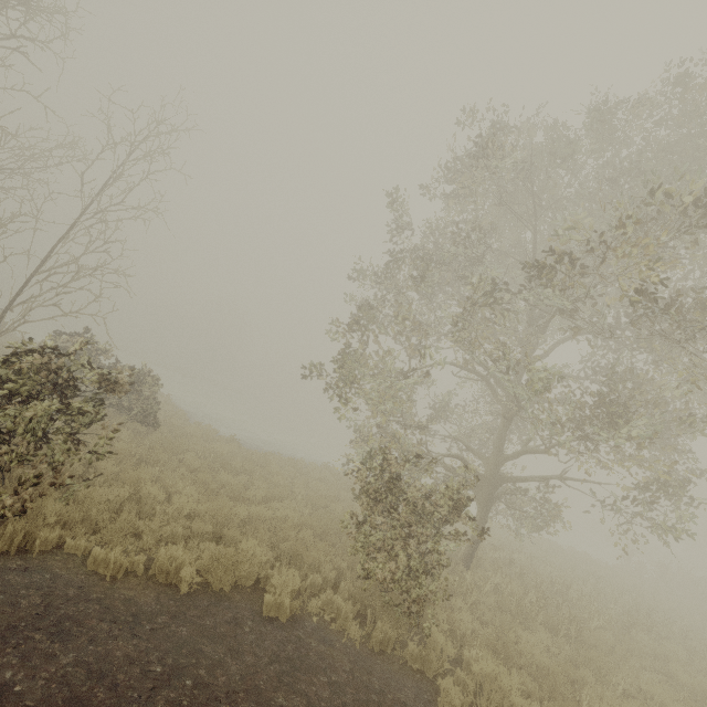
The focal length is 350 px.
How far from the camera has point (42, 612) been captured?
13.7 ft

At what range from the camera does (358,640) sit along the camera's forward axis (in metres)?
5.72

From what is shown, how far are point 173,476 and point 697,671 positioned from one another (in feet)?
49.0

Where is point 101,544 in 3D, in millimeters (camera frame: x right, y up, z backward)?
(-4181, -3156, -5855)

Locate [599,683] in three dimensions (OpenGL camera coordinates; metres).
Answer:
(4.59, -6.15, -6.60)

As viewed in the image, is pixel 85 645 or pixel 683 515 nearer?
pixel 85 645

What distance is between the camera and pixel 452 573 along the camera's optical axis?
392 inches

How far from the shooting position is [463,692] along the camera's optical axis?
523 cm

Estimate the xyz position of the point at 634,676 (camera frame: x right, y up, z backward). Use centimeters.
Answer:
(620, -713, -780)

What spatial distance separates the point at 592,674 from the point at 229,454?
11.8 metres

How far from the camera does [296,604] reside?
5777 millimetres

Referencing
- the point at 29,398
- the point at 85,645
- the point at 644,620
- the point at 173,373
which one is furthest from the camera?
the point at 173,373

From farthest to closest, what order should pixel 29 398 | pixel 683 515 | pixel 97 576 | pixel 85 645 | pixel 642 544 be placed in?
1. pixel 642 544
2. pixel 683 515
3. pixel 29 398
4. pixel 97 576
5. pixel 85 645

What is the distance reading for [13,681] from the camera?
3.34 m

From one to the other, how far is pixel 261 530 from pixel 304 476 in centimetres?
734

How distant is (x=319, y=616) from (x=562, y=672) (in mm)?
4580

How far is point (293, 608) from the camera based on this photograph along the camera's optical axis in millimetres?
5781

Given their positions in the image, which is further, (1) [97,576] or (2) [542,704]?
(2) [542,704]

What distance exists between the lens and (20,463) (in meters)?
5.27

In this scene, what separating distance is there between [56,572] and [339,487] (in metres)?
11.3

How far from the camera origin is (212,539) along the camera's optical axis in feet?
23.9
